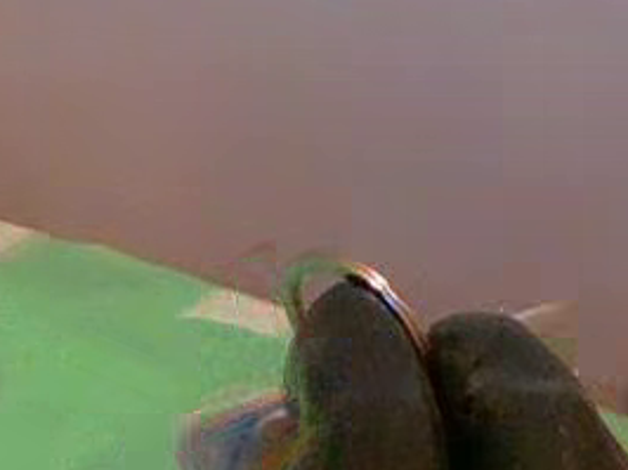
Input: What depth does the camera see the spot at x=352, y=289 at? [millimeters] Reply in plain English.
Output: From the lens, the spot at x=352, y=289 is about 97 mm away.
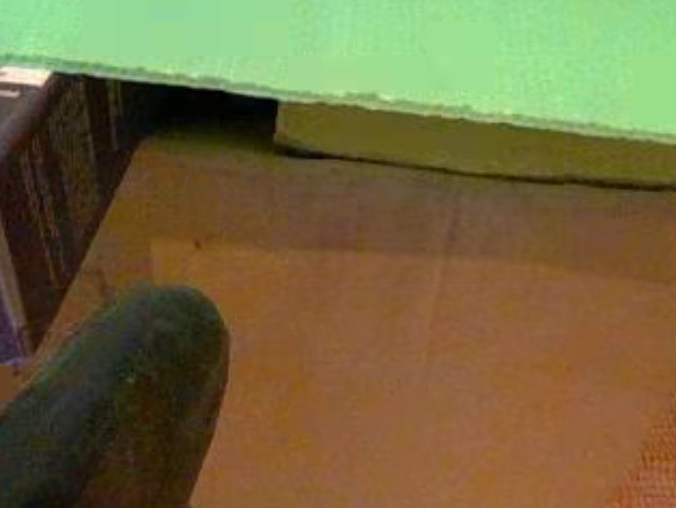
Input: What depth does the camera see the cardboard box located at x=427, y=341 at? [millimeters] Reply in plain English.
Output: From the lens, the cardboard box located at x=427, y=341 is about 311 mm away.
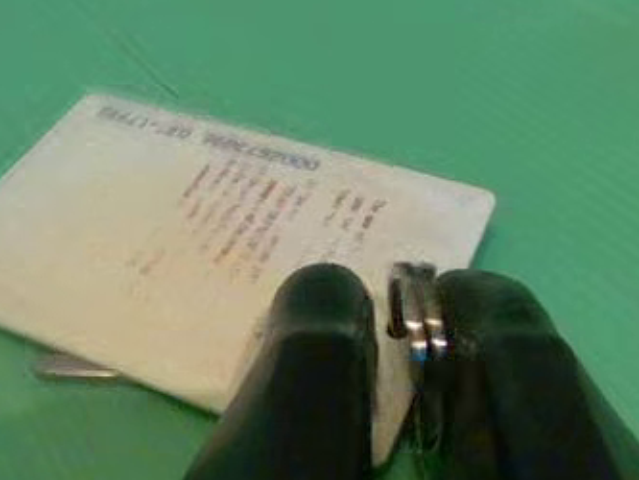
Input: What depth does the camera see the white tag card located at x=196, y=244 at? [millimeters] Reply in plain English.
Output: From the lens, the white tag card located at x=196, y=244 is about 139 mm away.
